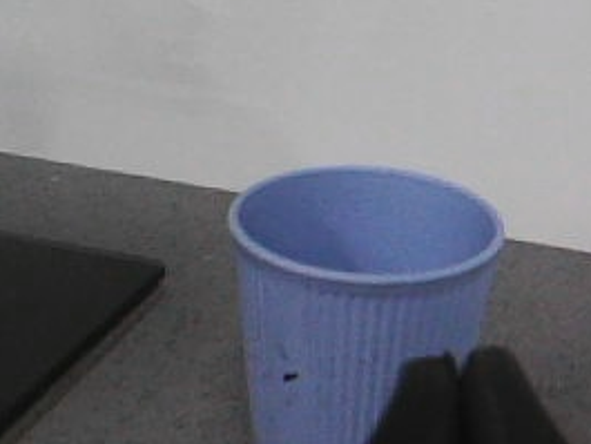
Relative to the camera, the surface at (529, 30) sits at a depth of 20.7 inches.
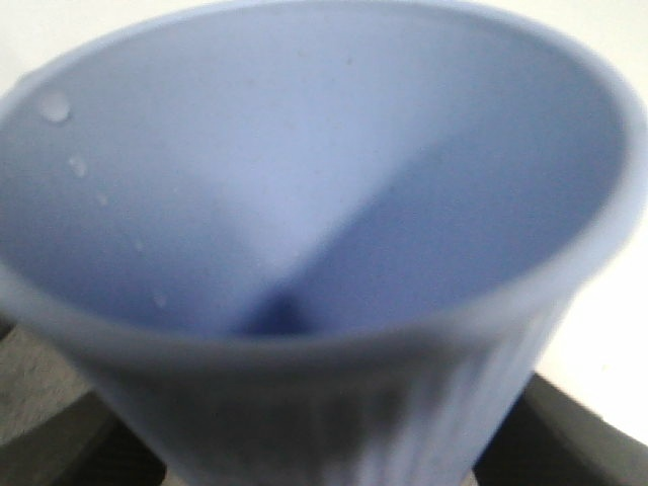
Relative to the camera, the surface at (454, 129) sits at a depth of 4.2 inches.
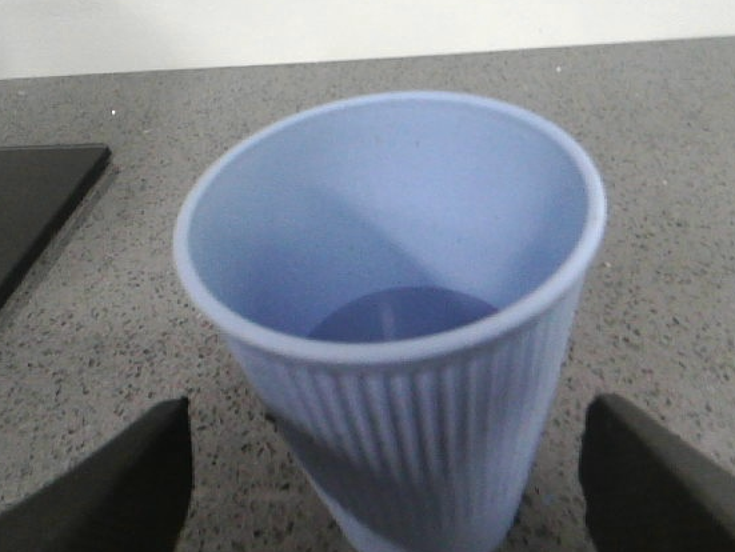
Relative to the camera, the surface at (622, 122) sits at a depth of 13.1 inches.
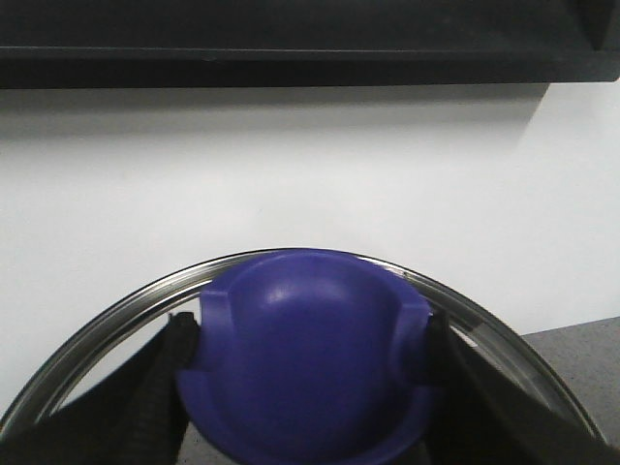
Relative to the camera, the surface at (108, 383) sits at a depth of 3.3 inches.
